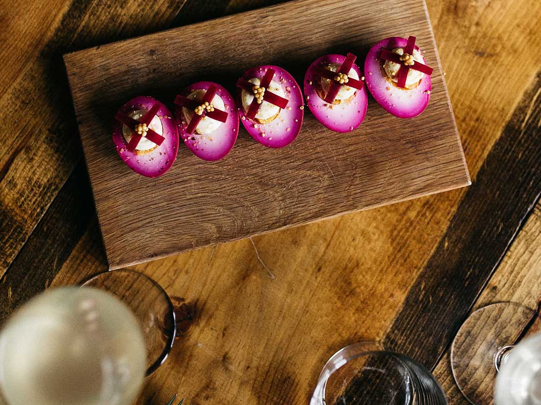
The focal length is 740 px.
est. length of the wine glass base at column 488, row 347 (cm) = 7.6
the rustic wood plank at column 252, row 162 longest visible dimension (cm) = 25.9
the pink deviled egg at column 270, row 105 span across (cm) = 4.5
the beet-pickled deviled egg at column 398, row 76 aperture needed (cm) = 4.5
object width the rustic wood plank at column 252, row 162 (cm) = 15.3
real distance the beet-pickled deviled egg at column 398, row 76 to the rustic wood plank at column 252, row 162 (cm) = 11.9
